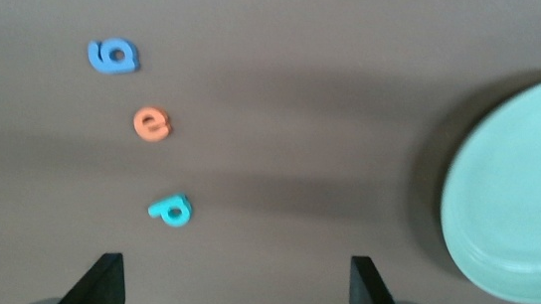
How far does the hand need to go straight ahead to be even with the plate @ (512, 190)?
14.7cm
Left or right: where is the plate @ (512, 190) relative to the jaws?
right
